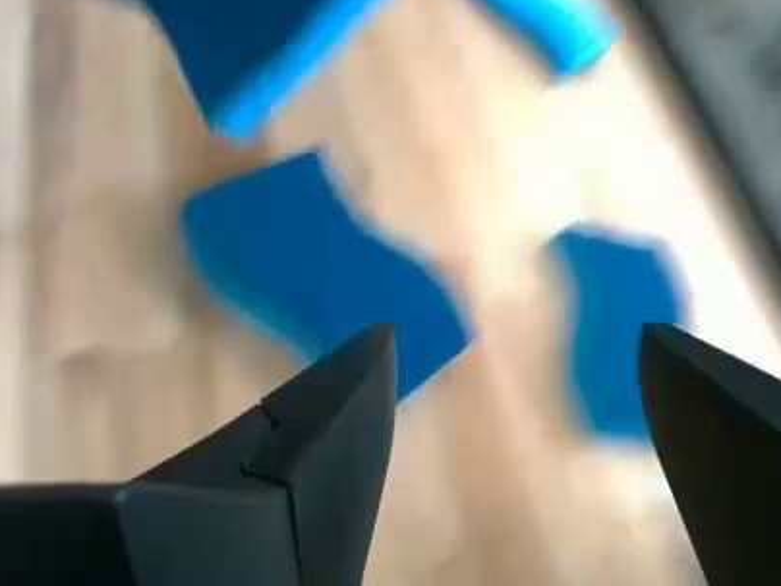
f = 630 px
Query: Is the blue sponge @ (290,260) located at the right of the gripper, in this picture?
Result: No
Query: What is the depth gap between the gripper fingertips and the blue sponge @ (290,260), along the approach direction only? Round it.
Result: 5 inches
